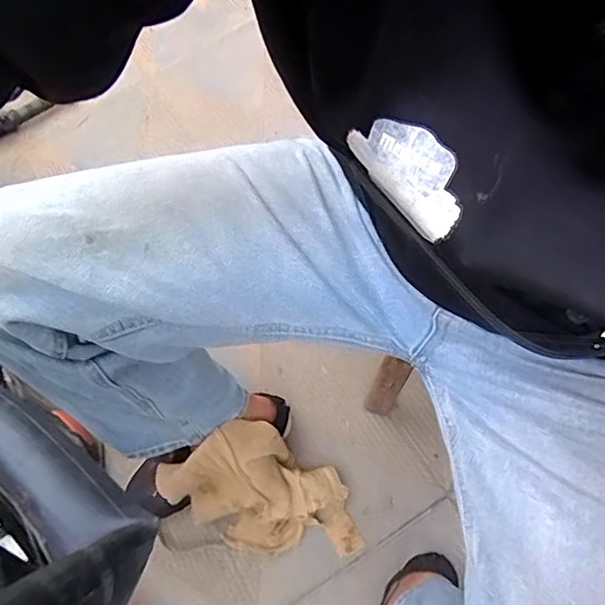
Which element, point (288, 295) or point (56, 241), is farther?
point (288, 295)

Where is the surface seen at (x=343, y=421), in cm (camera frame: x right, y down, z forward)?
(5.9, 17.2, 79.5)

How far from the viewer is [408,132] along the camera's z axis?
21.2cm

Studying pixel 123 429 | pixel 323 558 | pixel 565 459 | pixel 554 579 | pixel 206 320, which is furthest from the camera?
pixel 323 558

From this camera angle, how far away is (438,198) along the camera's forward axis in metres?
0.221

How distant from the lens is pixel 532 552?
332mm

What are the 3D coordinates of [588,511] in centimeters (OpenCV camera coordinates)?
(17.0, 12.4, 32.7)

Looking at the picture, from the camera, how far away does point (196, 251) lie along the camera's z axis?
1.424ft

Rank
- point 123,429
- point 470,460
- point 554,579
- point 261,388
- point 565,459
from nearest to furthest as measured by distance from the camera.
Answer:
point 554,579 < point 565,459 < point 470,460 < point 123,429 < point 261,388

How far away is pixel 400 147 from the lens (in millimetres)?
216

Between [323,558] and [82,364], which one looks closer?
[82,364]

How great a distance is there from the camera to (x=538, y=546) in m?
0.332

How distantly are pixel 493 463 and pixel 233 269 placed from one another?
240 mm

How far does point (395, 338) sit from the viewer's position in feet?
1.501

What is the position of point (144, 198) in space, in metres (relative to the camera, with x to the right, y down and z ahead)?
(-0.123, -0.080, 0.427)

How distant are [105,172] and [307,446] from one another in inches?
19.48

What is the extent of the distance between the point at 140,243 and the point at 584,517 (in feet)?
1.158

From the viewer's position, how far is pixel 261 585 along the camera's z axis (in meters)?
0.712

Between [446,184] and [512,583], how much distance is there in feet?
0.822

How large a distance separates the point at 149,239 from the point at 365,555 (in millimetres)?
512

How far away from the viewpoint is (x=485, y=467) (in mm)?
383

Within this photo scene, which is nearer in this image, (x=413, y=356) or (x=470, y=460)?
(x=470, y=460)

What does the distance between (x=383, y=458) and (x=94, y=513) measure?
57.2cm
